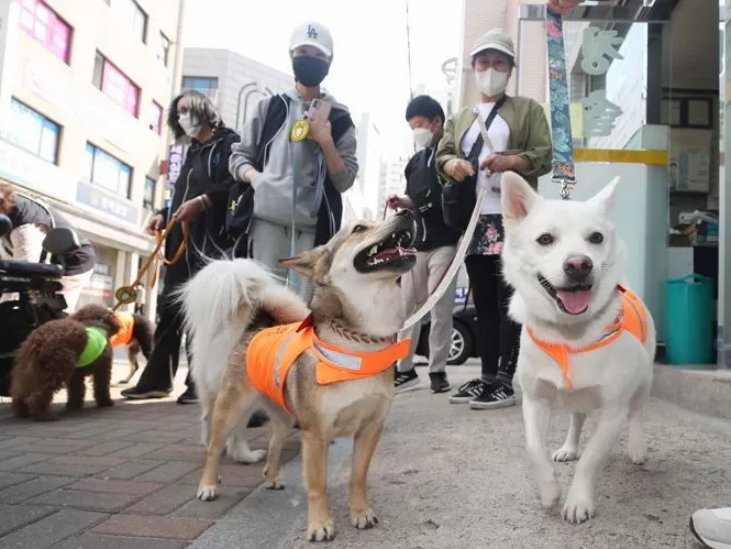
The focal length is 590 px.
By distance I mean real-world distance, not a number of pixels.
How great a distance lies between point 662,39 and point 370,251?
4767 mm

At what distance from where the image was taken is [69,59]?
16.7 m

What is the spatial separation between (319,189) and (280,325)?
1.00m

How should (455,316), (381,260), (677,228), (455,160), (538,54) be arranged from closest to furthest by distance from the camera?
1. (381,260)
2. (455,160)
3. (677,228)
4. (455,316)
5. (538,54)

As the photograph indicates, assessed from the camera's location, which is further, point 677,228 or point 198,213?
point 677,228

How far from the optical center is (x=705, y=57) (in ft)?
18.9

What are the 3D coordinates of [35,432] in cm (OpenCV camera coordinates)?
(-198, 95, 356)

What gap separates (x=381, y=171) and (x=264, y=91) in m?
40.4

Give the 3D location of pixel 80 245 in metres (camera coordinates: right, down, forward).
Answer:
(-2.32, -0.23, 4.83)

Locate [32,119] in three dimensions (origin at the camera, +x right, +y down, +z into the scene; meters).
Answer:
(-8.47, -3.94, 15.09)

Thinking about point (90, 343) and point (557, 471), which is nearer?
point (557, 471)

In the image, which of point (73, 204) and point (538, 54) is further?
point (73, 204)

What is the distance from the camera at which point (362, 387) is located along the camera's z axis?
81.8 inches

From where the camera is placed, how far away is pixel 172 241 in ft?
15.4

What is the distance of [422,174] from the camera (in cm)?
458

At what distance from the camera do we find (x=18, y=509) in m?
2.14

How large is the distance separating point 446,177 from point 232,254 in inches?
60.6

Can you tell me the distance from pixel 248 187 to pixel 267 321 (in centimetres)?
106

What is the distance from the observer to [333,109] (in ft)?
11.8

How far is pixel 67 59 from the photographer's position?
54.8 feet

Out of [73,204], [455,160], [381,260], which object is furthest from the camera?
[73,204]

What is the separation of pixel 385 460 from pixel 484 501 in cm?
76

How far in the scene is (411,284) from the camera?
458 centimetres
